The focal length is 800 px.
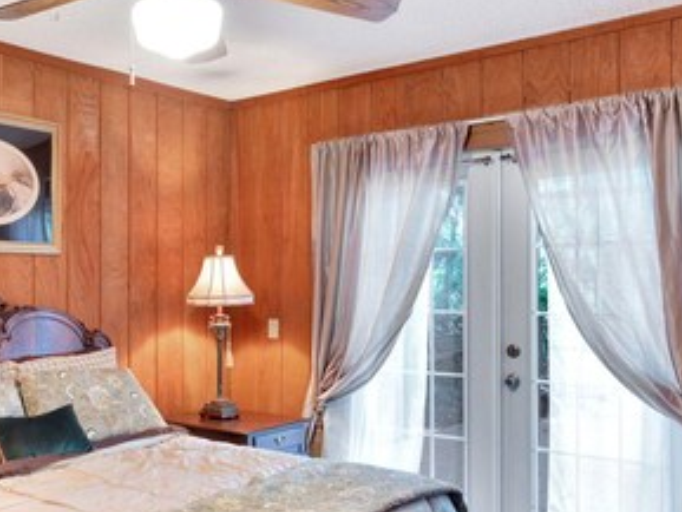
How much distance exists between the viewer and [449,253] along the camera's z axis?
169 inches

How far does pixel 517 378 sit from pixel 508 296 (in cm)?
41

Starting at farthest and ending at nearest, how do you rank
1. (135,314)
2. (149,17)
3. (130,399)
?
(135,314), (130,399), (149,17)

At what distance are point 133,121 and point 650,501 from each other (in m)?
3.15

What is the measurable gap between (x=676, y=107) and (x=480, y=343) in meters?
1.39

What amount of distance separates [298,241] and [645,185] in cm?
186

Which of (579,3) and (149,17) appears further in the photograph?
(579,3)

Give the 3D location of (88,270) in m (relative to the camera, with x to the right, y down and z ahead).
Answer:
(-1.34, 0.07, 4.10)

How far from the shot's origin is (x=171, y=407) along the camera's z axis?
461cm

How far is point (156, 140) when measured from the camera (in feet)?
14.9

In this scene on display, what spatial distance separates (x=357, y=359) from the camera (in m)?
4.34

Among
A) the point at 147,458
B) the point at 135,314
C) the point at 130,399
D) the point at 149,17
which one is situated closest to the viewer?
the point at 149,17

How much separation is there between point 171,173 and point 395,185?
1.31 m

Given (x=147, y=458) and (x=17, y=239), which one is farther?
(x=17, y=239)

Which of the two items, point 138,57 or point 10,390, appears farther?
point 138,57

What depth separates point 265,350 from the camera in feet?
15.7

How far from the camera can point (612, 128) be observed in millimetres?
3721

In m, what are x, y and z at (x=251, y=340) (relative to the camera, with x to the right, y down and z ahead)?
(-0.56, 0.52, 4.85)

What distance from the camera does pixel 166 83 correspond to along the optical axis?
4.55m

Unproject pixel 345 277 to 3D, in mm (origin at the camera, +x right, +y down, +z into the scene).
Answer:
(10, 119, 4399)

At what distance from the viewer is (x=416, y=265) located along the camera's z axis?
420 cm

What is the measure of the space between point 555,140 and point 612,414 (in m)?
1.25

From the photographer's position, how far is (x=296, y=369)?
15.3 ft
